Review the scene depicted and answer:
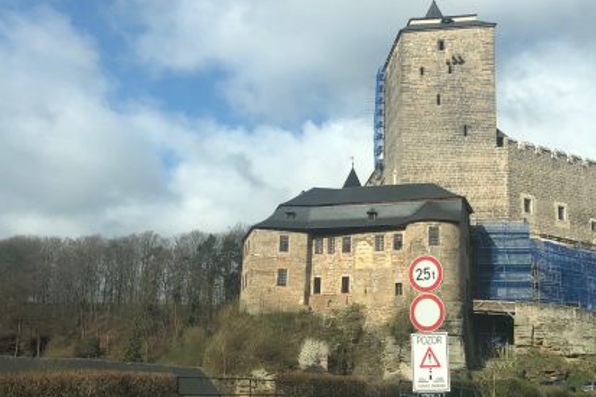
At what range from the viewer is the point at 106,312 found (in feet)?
228

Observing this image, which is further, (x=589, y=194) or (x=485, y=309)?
(x=589, y=194)

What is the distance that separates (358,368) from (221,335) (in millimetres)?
8594

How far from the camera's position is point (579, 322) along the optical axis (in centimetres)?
4766

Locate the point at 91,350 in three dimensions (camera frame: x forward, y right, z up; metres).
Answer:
(59.82, -16.30, -12.01)

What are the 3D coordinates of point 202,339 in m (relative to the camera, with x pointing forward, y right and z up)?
(53.88, -6.82, -10.18)

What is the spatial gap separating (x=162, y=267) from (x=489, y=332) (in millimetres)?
34597

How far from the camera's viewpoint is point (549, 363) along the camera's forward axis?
45262mm

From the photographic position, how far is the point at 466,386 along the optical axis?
1237 inches

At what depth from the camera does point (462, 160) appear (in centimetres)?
5601

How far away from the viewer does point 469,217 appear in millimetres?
54933

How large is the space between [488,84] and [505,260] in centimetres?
1388

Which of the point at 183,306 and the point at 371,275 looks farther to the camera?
the point at 183,306

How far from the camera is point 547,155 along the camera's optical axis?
194 ft

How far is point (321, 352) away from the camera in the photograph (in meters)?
44.9

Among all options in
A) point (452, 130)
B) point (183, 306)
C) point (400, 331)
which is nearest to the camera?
point (400, 331)

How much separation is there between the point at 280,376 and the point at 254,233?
2651 cm

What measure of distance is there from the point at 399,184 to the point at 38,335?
33015mm

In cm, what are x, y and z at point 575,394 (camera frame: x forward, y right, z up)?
(2762, 1052, -746)

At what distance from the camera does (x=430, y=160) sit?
56.1 m

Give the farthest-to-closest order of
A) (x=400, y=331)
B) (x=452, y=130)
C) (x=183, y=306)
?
(x=183, y=306) → (x=452, y=130) → (x=400, y=331)

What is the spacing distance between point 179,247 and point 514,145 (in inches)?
1394

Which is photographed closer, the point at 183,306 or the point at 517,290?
the point at 517,290
